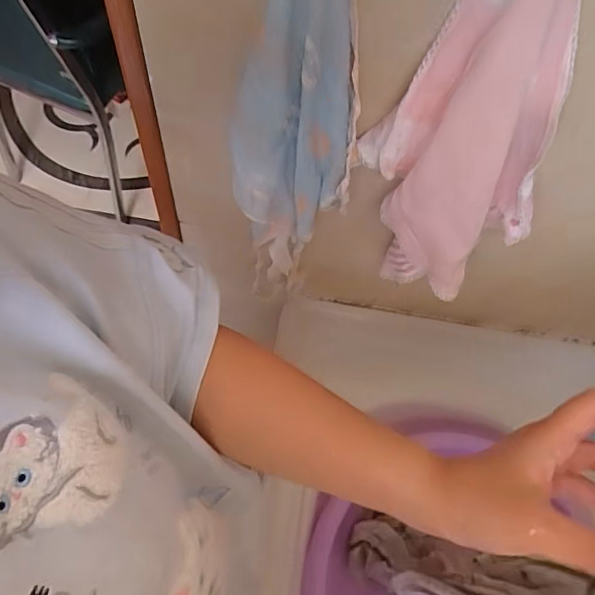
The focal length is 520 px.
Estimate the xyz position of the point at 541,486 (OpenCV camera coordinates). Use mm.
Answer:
(128, 98, 287)

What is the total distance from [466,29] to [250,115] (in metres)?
0.155

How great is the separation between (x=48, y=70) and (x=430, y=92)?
1.167 m

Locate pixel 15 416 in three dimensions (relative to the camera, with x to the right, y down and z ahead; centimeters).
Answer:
(-11.1, 4.6, 21.0)

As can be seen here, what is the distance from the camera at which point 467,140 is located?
359mm

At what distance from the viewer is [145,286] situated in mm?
317

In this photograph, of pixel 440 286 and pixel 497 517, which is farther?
pixel 440 286

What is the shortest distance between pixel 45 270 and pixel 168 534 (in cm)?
14.5

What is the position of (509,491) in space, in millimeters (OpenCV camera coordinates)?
(108, 98, 279)

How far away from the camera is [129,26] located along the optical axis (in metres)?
0.363

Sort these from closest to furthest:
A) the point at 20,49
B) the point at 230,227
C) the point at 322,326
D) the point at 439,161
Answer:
1. the point at 439,161
2. the point at 230,227
3. the point at 322,326
4. the point at 20,49

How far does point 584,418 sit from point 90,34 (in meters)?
1.152

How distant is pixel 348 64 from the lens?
0.338 metres

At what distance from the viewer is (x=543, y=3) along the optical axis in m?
0.285

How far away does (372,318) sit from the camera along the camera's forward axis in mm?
669

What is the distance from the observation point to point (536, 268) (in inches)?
21.60

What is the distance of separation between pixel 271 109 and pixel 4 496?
0.914 feet

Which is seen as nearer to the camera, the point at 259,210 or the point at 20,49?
the point at 259,210

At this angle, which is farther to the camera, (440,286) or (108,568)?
(440,286)

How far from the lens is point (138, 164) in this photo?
6.050ft

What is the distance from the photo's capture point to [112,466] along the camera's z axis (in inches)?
9.37

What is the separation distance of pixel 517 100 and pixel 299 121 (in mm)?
147

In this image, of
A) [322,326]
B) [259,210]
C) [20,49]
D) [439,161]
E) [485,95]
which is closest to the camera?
[485,95]
